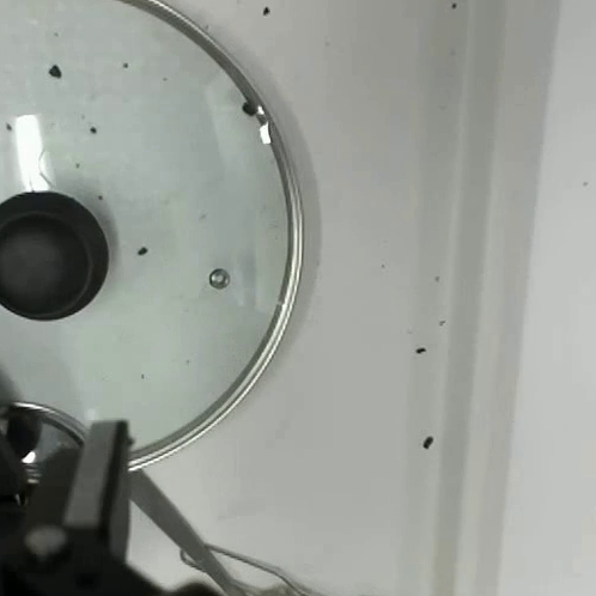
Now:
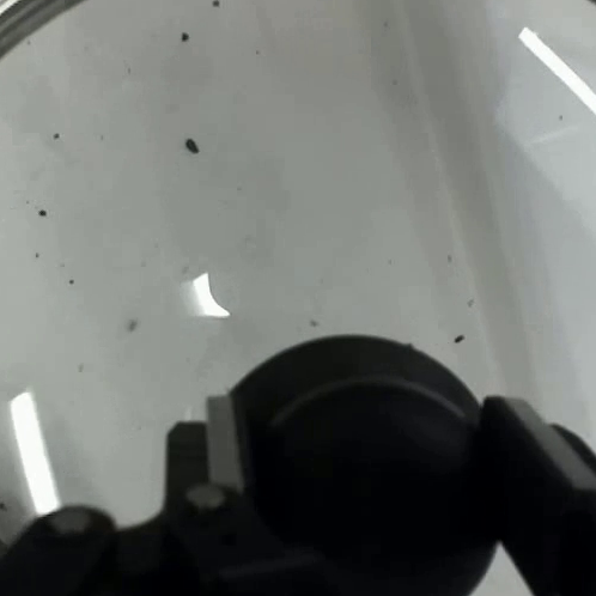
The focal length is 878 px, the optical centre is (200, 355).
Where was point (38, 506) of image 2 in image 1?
[17, 374]
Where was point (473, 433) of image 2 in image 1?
moved
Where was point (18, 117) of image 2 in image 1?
[95, 39]
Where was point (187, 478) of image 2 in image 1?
on the gripper
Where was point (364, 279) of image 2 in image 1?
[354, 273]
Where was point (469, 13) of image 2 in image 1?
[530, 67]
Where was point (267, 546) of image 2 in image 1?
on the gripper
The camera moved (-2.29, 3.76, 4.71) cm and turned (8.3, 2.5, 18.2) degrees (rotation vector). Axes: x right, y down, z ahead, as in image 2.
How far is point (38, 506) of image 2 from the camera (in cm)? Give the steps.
Same point in image 1: (17, 374)
Lens distortion: small
Corrected for the turn = (17, 374) rotated by (-8.3, -2.5, -18.2) degrees = (9, 566)
Disparity in y = 566 - 506 = 60 px
Pixels from centre = 566 - 355 = 211 px
Depth = (focal length * move down - pixels from centre * move ahead) / disparity = (878 * 3.76 - 211 * 4.71) / 60 = (3301.28 - 993.81) / 60 = 2307.47 / 60 = 38.5 cm
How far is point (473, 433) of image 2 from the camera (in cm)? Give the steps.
Same point in image 1: it moved, so can't triangulate
Depth by eye ~ 16.0 cm
